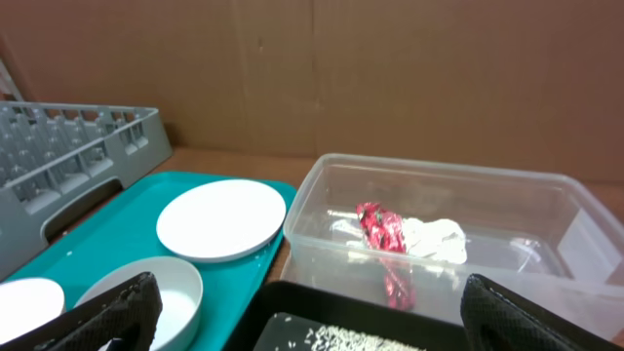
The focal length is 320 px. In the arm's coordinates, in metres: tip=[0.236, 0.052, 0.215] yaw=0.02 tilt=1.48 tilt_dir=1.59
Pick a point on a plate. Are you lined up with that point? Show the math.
Plate: at (221, 219)
Going straight down, the gripper lands: below the picture
Offset right in the picture: about -0.140 m
Offset up in the picture: about 0.317 m
Picture right, in the arm's axes = (cos(yaw), sin(yaw)) = (cos(0.02), sin(0.02)) = (1.000, 0.020)
Picture up, in the arm's axes = (-sin(yaw), cos(yaw)) = (-0.020, 1.000)
Move = offset right * picture right + offset up * picture up = -0.140 * (1.000, 0.020) + 0.317 * (-0.020, 1.000) = (-0.146, 0.314) m
Target = tip + move = (0.236, 0.052) + (-0.146, 0.314) = (0.090, 0.366) m
Length of the move = sqrt((-0.146)^2 + 0.314^2) = 0.346 m
Lined up (within 0.02 m)? 0.346 >= 0.02, so no
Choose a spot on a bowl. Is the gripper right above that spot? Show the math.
Bowl: at (178, 278)
Going straight down, the gripper lands: below the picture
Offset right in the picture: about -0.149 m
Offset up in the picture: about 0.179 m
Picture right, in the arm's axes = (cos(yaw), sin(yaw)) = (cos(0.02), sin(0.02)) = (1.000, 0.020)
Picture up, in the arm's axes = (-sin(yaw), cos(yaw)) = (-0.020, 1.000)
Move = offset right * picture right + offset up * picture up = -0.149 * (1.000, 0.020) + 0.179 * (-0.020, 1.000) = (-0.153, 0.176) m
Target = tip + move = (0.236, 0.052) + (-0.153, 0.176) = (0.083, 0.228) m
Length of the move = sqrt((-0.153)^2 + 0.176^2) = 0.233 m
Lined up (within 0.02 m)? 0.233 >= 0.02, so no
